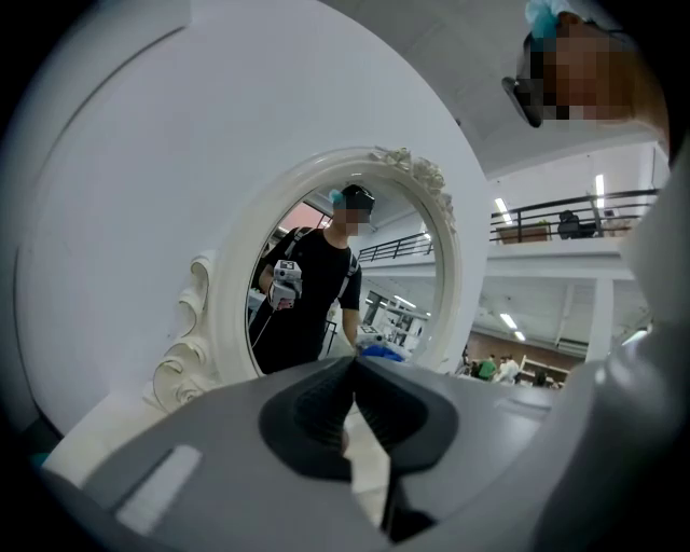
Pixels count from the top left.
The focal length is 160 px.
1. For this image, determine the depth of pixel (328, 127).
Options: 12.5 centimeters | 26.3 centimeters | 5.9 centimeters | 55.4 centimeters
26.3 centimeters
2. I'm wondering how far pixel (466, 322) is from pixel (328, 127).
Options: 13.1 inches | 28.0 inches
28.0 inches
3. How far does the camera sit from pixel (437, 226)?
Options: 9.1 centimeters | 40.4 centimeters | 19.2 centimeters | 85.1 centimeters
40.4 centimeters
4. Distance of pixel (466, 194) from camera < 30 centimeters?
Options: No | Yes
No
